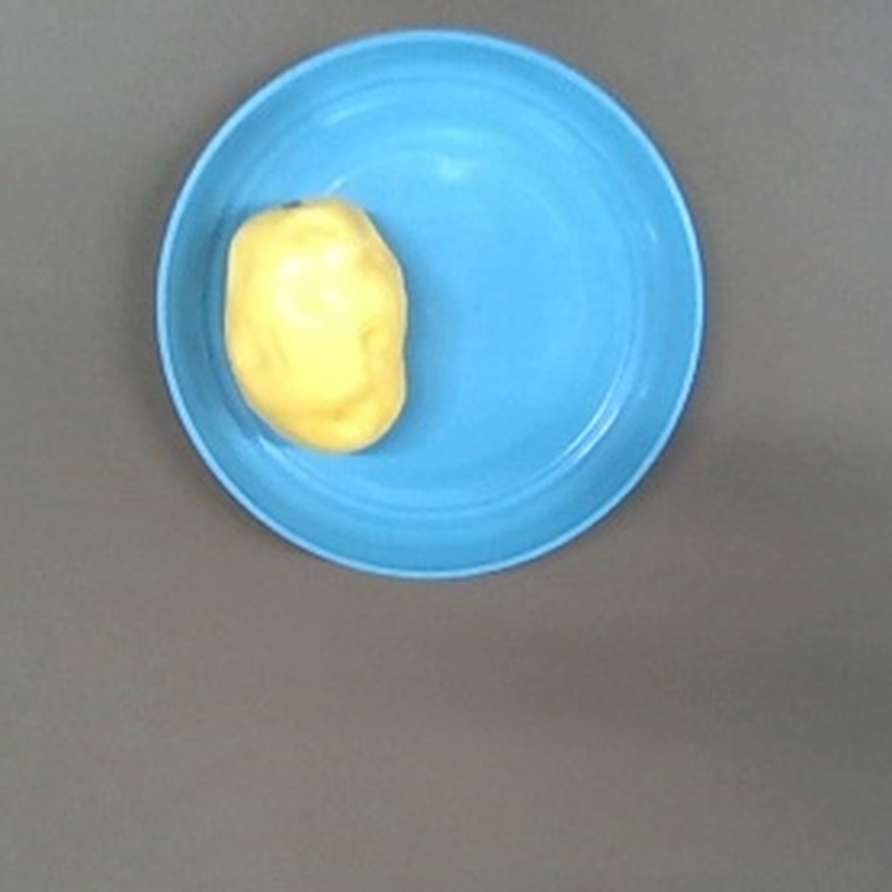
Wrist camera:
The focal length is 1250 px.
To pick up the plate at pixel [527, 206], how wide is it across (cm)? 20.0
